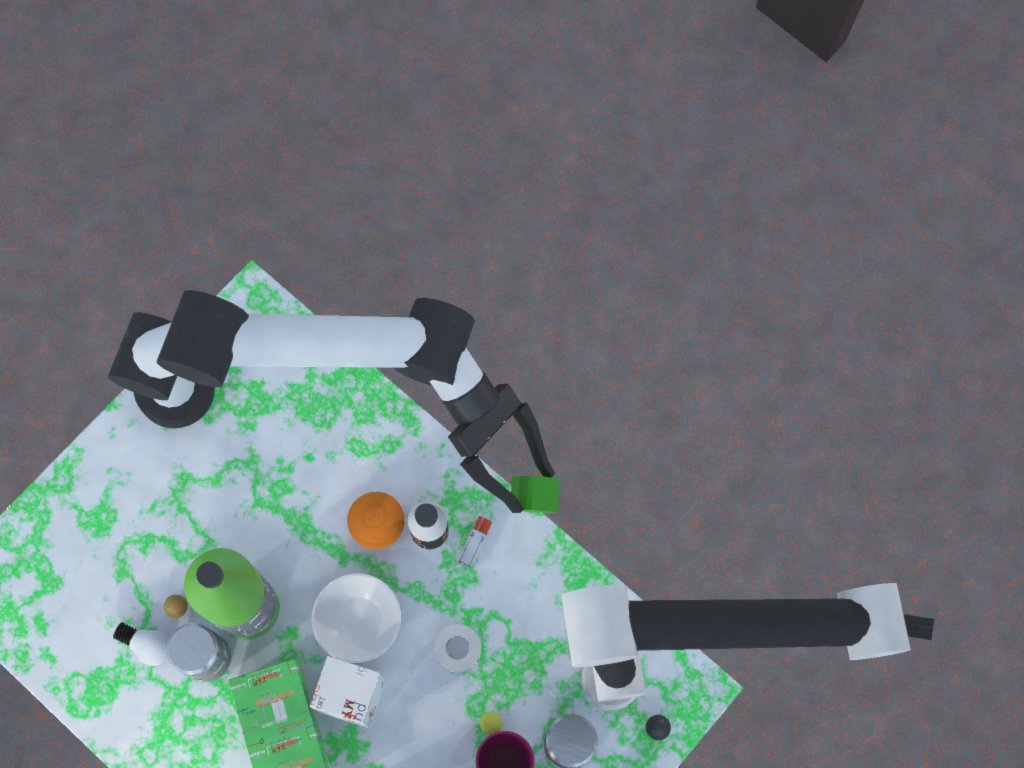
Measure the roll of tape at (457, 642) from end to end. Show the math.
Real span ≈ 6.4 cm
Endpoints: (457, 624), (457, 672)
Span in pixels = 672 - 624 = 48 px
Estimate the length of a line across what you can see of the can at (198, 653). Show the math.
Real span ≈ 6.4 cm
Endpoints: (187, 675), (210, 630)
Span in pixels = √((210 - 187)² + (675 - 630)²) = 51 px
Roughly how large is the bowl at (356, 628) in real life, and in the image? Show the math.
Real span ≈ 11.8 cm
Endpoints: (356, 574), (356, 662)
Span in pixels = 662 - 574 = 88 px
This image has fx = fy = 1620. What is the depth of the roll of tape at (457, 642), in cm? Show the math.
Depth = focal length × real span / span in pixels = 1620 × 6.4 / 48 = 216.0 cm
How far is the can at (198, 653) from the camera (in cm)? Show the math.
Depth = focal length × real span / span in pixels = 1620 × 6.4 / 51 = 203.3 cm
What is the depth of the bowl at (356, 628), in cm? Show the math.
Depth = focal length × real span / span in pixels = 1620 × 11.8 / 88 = 217.2 cm
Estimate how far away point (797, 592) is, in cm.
314.2
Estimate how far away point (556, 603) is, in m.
2.222
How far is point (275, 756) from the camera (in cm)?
210.1
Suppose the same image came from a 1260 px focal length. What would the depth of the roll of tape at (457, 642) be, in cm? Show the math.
Depth = focal length × real span / span in pixels = 1260 × 6.4 / 48 = 168.0 cm
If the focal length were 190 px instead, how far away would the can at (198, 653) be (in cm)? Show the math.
Depth = focal length × real span / span in pixels = 190 × 6.4 / 51 = 23.8 cm
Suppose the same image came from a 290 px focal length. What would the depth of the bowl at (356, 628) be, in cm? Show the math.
Depth = focal length × real span / span in pixels = 290 × 11.8 / 88 = 38.9 cm
